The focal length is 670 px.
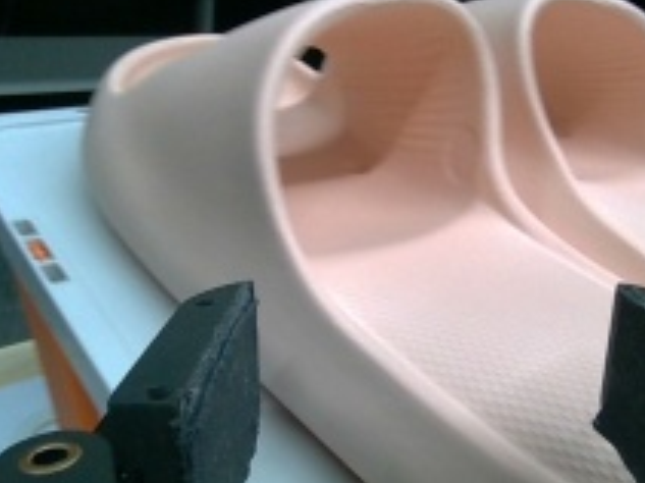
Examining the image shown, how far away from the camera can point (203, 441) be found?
0.240ft

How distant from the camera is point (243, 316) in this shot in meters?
0.091

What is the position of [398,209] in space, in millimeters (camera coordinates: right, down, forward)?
(24, -10, 203)

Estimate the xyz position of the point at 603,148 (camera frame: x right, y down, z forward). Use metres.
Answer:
(0.112, -0.037, 0.258)

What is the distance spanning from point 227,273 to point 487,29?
4.67 inches

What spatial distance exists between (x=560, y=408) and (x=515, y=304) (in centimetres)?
4.2

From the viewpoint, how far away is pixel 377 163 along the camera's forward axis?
0.739 feet

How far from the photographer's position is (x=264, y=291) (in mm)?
141

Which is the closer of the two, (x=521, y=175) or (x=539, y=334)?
(x=539, y=334)

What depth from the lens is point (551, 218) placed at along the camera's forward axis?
200mm

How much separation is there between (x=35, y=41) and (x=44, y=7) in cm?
17.7

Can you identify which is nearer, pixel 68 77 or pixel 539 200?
pixel 539 200

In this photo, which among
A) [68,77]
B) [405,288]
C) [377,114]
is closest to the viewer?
[405,288]

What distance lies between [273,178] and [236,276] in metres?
0.025

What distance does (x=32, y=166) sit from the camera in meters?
0.240

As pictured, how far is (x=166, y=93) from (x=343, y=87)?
63 mm

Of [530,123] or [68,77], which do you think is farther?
[68,77]

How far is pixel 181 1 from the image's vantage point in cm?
211.1

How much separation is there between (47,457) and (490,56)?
162 mm

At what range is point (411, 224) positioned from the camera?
19.3 centimetres

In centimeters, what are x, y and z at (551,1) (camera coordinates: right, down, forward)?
(7.4, -7.7, 21.3)

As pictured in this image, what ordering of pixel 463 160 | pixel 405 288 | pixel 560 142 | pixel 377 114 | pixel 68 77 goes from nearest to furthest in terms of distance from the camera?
pixel 405 288 → pixel 463 160 → pixel 377 114 → pixel 560 142 → pixel 68 77

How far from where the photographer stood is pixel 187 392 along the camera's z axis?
0.233ft
